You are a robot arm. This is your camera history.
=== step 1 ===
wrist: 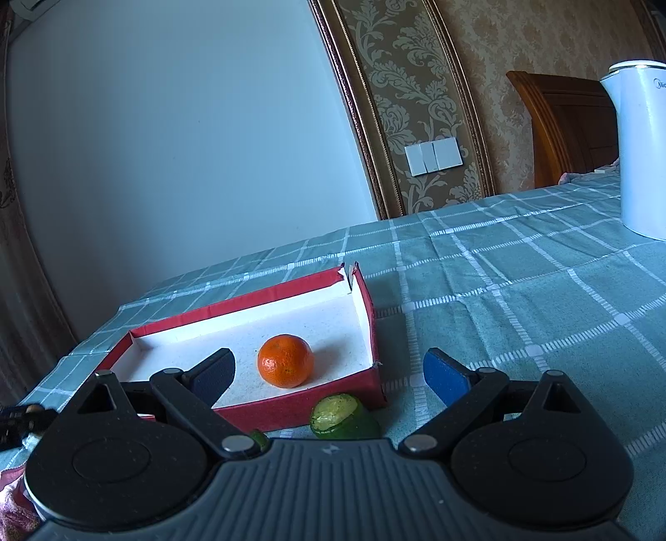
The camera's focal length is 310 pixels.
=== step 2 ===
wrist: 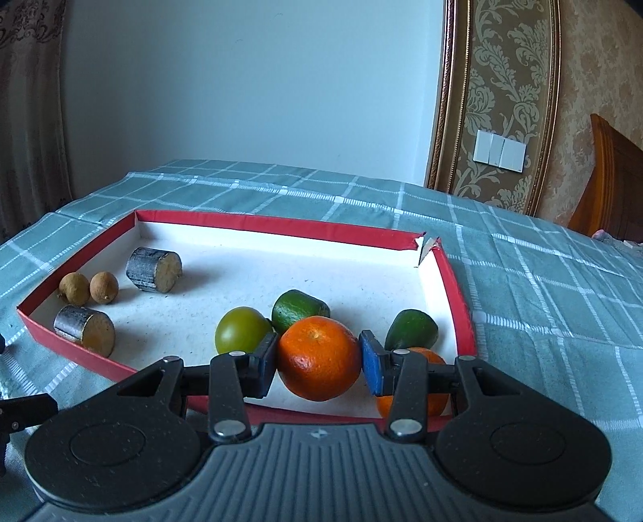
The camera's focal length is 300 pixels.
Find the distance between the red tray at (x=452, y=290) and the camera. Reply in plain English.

The red tray at (x=452, y=290) sits about 0.204 metres away.

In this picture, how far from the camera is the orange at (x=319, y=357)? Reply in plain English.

It's 0.110 metres away.

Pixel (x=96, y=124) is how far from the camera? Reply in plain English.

The camera is 0.698 metres from pixel (x=96, y=124).

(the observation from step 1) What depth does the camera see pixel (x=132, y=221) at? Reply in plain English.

Maybe 0.821 metres.

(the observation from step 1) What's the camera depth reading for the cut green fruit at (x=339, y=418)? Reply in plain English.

About 0.151 metres.

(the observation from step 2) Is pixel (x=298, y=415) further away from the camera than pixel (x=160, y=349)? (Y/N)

N.

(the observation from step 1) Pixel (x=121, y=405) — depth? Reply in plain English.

I'd say 0.062 metres.

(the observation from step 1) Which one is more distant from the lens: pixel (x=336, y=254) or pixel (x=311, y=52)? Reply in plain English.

Pixel (x=311, y=52) is the more distant one.

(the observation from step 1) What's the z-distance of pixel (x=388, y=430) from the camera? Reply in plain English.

It's 0.165 metres away.

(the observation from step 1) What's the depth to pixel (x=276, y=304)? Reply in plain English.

I'd estimate 0.348 metres.

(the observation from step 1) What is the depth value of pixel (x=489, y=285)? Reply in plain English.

Roughly 0.277 metres.

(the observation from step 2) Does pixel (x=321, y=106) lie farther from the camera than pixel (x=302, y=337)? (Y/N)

Y.

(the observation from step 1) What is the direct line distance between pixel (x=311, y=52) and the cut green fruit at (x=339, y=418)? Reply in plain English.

Estimated: 0.938 metres.

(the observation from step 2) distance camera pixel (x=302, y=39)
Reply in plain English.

I'd say 0.608 metres.

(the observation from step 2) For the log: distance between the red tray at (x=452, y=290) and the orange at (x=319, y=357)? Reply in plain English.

Looks like 0.136 metres.

